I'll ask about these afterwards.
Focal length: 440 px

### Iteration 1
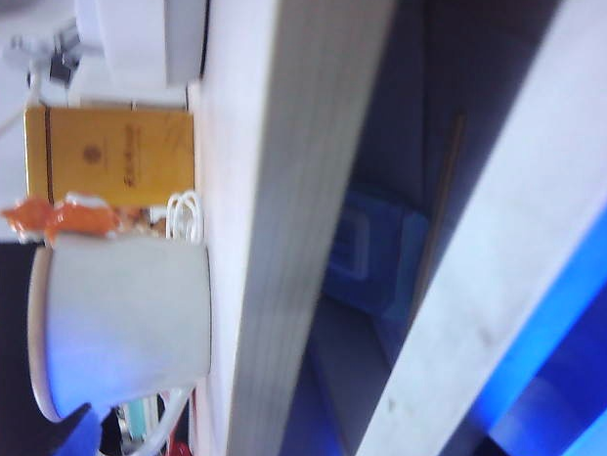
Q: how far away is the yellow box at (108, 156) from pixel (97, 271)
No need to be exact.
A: 7 in

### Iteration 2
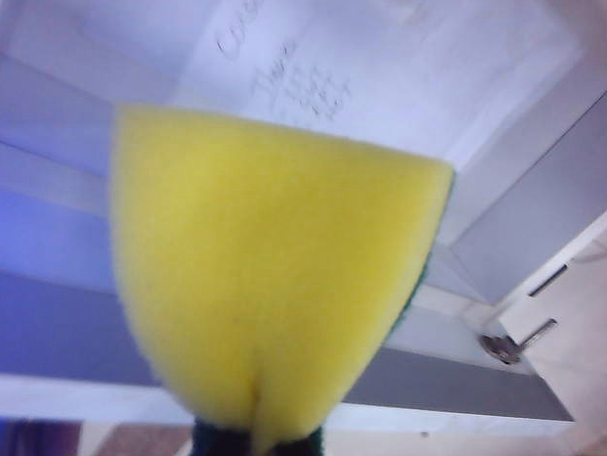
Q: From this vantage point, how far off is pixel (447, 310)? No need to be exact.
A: 12 in
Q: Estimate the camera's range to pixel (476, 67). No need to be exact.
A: 10 in
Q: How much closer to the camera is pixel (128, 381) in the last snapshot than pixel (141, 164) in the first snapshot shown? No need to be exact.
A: 10 in
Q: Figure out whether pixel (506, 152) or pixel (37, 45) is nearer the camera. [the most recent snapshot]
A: Pixel (37, 45)

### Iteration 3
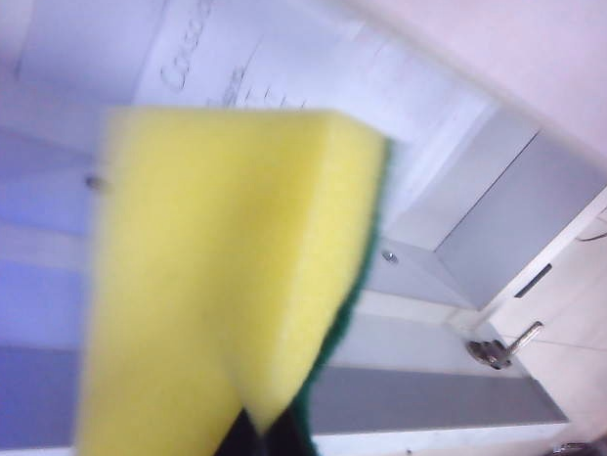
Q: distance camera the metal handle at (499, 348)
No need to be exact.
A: 12 in
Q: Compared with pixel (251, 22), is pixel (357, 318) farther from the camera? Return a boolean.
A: True
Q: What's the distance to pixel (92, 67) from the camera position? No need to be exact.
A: 8 in
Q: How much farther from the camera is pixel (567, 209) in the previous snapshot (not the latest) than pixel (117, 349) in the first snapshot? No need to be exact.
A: 3 in

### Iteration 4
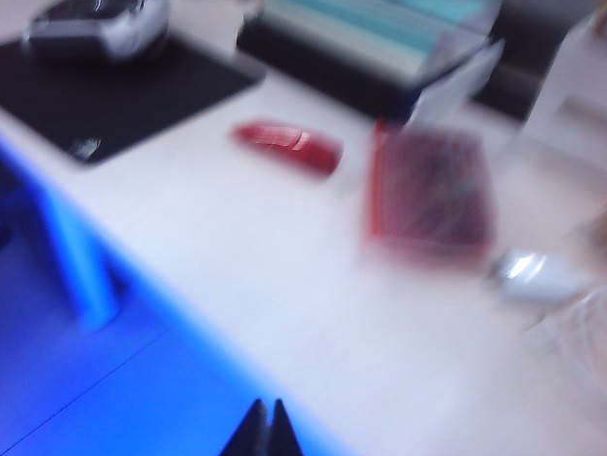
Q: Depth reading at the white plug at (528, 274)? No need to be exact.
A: 14 in
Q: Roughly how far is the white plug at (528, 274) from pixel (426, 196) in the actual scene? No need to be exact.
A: 4 in
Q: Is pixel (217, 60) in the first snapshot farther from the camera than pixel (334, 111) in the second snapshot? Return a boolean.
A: False
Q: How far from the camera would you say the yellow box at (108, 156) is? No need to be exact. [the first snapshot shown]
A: 15 in
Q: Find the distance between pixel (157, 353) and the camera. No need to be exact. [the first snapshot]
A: 9 in
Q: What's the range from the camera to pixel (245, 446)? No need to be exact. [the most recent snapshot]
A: 3 in
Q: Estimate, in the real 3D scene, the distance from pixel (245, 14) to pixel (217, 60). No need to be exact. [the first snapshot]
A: 3 in
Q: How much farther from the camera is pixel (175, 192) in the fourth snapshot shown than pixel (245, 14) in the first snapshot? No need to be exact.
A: 12 in
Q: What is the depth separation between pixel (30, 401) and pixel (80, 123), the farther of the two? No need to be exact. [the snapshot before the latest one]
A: 3 in
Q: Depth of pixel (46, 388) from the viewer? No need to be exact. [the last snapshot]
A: 41 in
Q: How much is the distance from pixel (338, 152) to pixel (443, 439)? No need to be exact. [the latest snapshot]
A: 11 in
